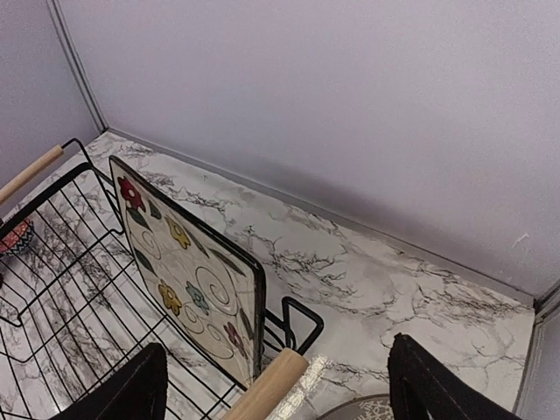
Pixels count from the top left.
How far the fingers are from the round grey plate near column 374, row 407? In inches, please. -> 10.0 in.
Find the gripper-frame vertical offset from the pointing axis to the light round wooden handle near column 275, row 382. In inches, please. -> Down 2.3 in.
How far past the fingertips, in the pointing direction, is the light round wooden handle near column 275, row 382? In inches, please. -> 1.0 in.
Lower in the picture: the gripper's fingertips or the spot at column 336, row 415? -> The spot at column 336, row 415.
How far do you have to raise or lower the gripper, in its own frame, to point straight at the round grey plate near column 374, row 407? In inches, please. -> Down 8.5 in.
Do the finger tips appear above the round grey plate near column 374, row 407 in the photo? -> Yes.
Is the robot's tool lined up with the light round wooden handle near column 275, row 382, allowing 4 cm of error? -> No.
